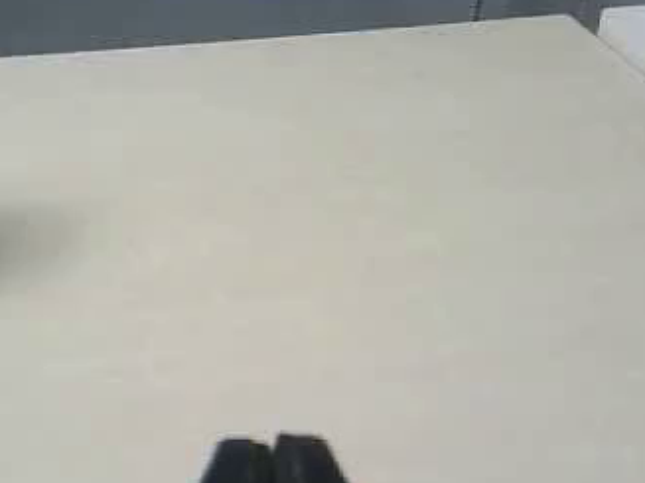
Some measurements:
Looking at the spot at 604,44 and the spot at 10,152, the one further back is the spot at 604,44.
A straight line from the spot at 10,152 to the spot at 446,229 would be 24.5 centimetres long.
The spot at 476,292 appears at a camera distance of 44.7 centimetres.
